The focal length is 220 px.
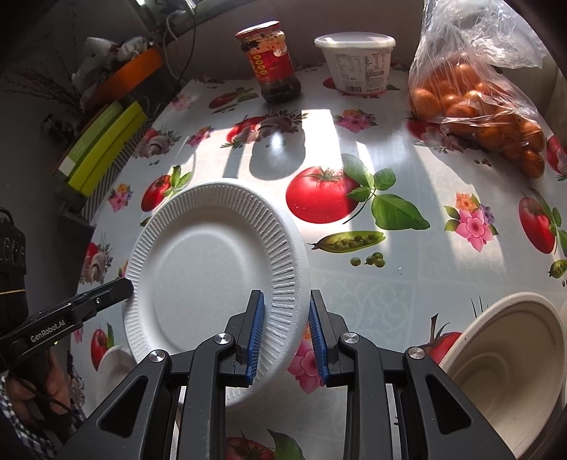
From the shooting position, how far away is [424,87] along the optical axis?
167 mm

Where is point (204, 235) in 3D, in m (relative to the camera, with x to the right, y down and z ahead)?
(-0.065, -0.004, 0.172)

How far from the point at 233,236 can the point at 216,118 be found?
0.290m

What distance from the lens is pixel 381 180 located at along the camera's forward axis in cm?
17.7

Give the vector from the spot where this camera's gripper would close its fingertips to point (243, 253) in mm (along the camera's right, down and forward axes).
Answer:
(-29, -28, 23)

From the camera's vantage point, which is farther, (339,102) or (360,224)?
(339,102)

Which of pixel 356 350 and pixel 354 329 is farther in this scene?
pixel 354 329

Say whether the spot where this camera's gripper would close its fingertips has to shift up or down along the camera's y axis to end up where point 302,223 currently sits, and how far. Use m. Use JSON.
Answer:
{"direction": "up", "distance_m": 0.051}

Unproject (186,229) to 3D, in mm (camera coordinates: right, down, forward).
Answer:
(-85, -10, 180)

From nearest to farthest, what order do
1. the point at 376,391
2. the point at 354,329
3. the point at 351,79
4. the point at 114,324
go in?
the point at 376,391, the point at 354,329, the point at 114,324, the point at 351,79

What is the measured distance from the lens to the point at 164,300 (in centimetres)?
15.8

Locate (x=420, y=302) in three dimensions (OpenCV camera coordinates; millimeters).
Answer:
(95, 43, 126)

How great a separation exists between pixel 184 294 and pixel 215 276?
0.032 metres

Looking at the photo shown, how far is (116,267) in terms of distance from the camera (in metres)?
0.243

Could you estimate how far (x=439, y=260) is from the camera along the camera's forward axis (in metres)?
0.132

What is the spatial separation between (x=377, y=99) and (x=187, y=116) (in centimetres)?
36.8

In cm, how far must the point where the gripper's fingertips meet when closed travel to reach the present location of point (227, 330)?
4.9

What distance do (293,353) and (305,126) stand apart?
0.245 metres

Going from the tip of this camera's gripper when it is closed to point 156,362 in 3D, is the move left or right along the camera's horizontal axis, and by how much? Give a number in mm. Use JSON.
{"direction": "left", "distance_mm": 48}

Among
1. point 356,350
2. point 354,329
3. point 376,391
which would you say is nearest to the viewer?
point 376,391

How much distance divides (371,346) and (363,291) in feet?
0.245

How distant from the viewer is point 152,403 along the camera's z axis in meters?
0.043

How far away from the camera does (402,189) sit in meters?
0.167

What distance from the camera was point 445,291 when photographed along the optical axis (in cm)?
12.1

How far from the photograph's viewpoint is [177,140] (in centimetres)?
34.4

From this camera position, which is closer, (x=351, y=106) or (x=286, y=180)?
(x=286, y=180)

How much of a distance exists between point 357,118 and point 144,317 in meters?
0.311
